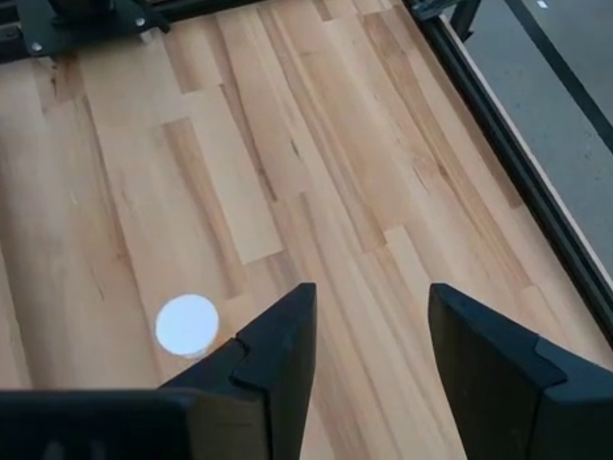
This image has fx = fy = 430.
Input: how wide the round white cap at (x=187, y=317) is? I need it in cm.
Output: 4.3 centimeters
